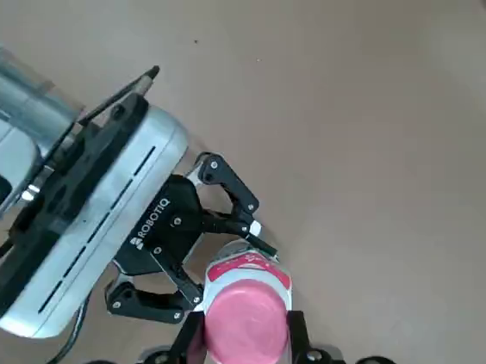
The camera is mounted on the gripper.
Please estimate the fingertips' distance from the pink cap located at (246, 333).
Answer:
0.013 m
